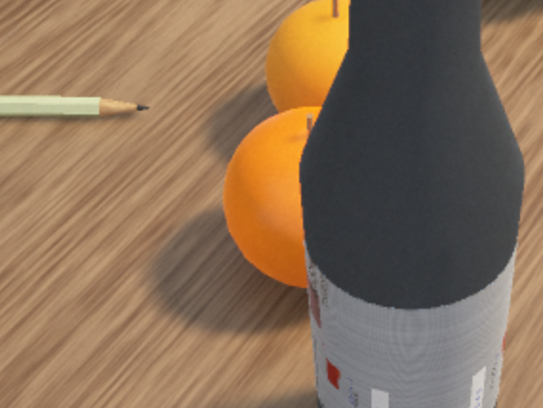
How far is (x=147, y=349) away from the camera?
43.5cm

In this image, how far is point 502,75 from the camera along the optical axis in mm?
526

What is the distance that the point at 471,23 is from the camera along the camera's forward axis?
251 millimetres

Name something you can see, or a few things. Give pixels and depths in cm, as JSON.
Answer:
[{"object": "bottle", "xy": [412, 183], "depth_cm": 26.9}]

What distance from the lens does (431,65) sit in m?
0.252

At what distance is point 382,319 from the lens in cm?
30.0

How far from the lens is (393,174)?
0.269 metres

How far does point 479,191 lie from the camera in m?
0.274

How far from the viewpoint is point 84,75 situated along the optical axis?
0.547m
